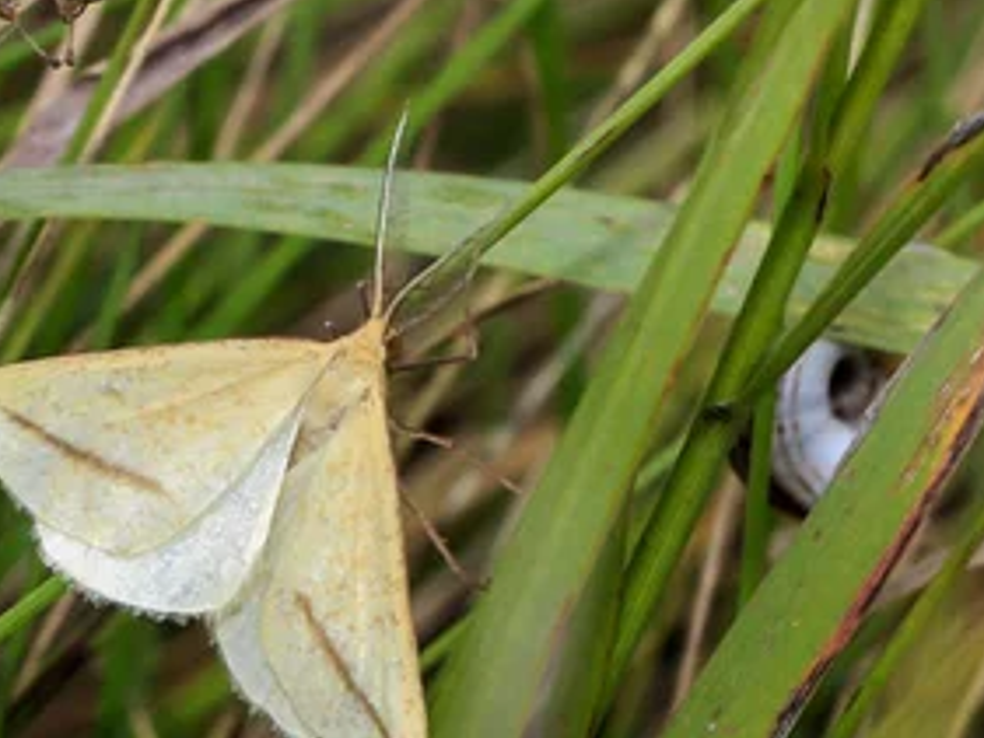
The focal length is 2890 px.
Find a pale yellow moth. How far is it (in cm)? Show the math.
Location: (236, 515)
Edge pixels: (26, 362), (425, 732)
Size in the image = √((425 − 26)² + (732 − 362)²) = 544 px
Physical size ≈ 1.5 cm
Depth = focal length × physical size / size in the image = 2890 × 1.5 / 544 = 8.0 cm
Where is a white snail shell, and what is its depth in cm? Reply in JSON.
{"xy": [821, 417], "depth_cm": 8.7}
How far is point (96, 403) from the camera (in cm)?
8.2
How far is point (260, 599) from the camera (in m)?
0.08
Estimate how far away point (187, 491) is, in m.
0.08
